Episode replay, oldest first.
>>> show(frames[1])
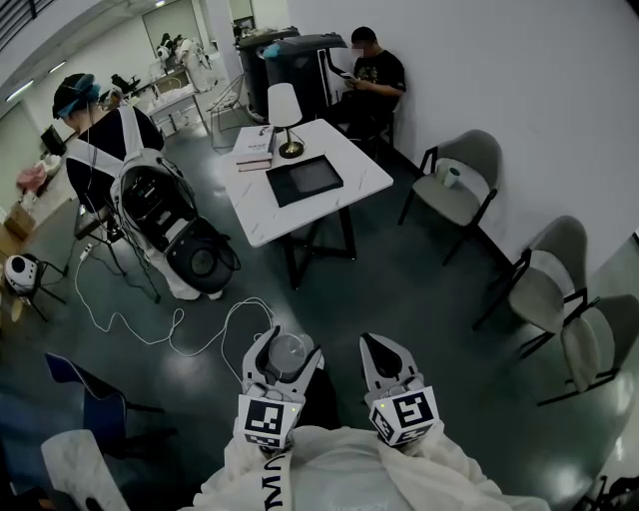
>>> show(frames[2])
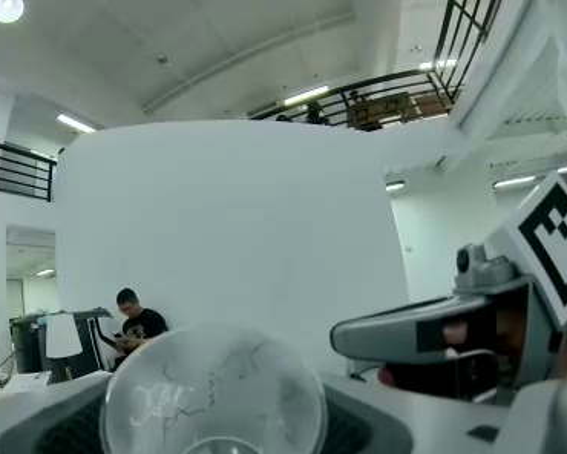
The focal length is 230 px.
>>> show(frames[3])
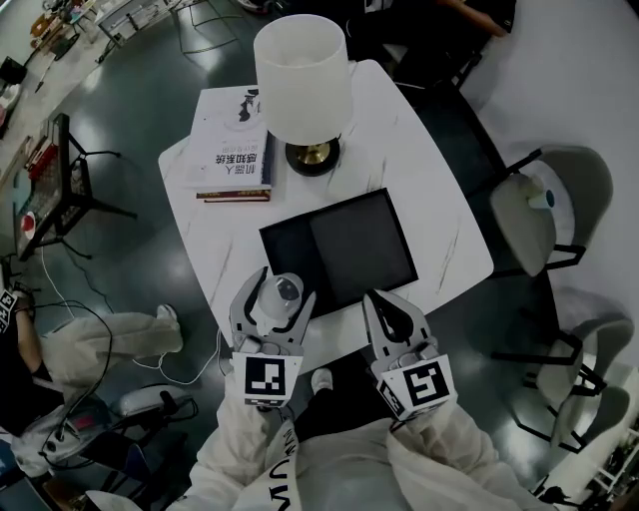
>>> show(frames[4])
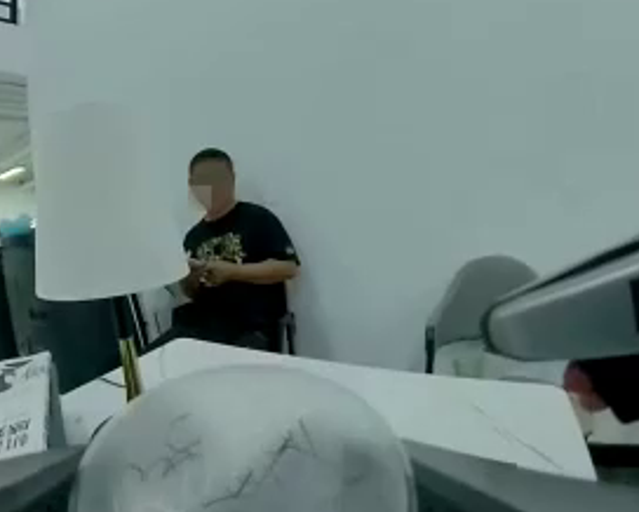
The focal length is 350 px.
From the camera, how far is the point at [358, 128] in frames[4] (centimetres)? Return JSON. {"answer_cm": 133}
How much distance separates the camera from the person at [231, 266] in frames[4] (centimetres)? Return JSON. {"answer_cm": 129}
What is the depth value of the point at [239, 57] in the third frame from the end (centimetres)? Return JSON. {"answer_cm": 481}
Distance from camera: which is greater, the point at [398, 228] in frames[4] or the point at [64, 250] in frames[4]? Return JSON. {"answer": "point at [398, 228] in frames[4]"}
